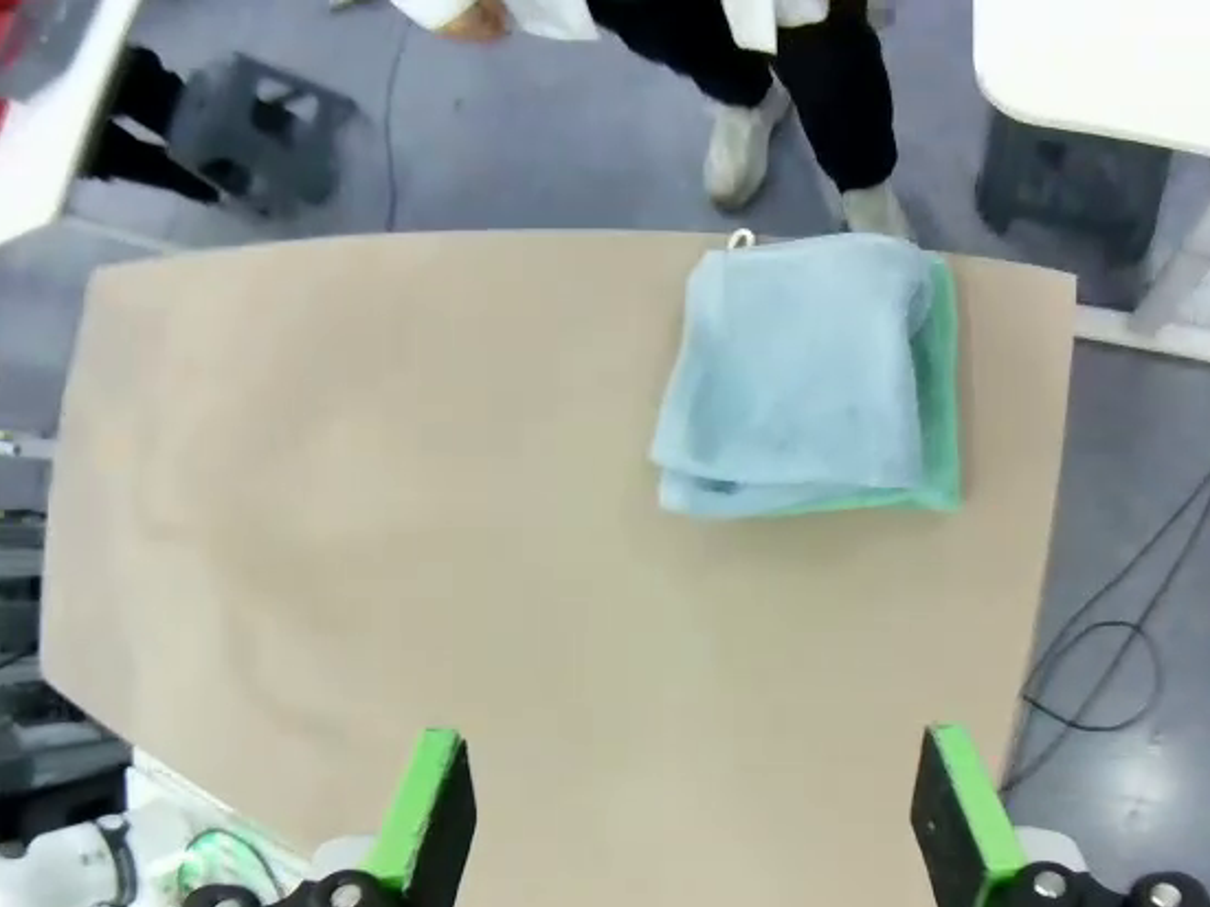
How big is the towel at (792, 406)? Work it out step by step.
Actual size ≈ 17.7 cm
Edges: (792, 242), (792, 510)
Apparent size = 510 - 242 = 268 px
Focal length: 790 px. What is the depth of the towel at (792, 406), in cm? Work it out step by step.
Depth = focal length × actual size / apparent size = 790 × 17.7 / 268 = 52.2 cm
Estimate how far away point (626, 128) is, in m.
1.579
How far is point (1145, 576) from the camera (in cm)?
122.8
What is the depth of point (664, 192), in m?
1.546
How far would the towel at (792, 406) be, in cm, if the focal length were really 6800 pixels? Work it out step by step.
Depth = focal length × actual size / apparent size = 6800 × 17.7 / 268 = 449.1 cm
